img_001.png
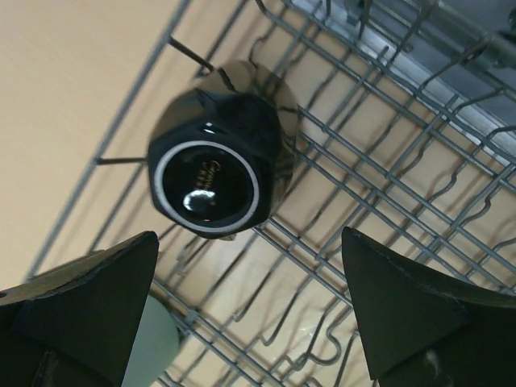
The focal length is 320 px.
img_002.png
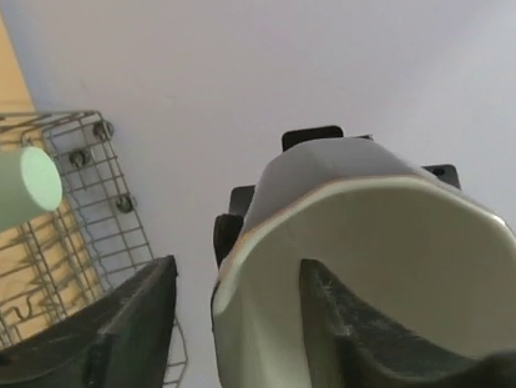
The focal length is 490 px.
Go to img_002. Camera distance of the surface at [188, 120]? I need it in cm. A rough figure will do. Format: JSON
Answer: {"result_cm": 76}
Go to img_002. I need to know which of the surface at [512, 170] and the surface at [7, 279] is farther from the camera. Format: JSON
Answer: {"result": "surface at [512, 170]"}
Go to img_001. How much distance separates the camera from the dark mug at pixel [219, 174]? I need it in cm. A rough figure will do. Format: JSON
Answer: {"result_cm": 14}
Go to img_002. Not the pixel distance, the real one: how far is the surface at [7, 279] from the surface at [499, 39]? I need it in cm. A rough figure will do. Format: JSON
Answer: {"result_cm": 73}
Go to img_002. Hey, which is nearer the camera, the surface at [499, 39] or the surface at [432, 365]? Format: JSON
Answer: {"result": "surface at [432, 365]"}
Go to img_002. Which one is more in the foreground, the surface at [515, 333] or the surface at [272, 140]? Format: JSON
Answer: {"result": "surface at [515, 333]"}
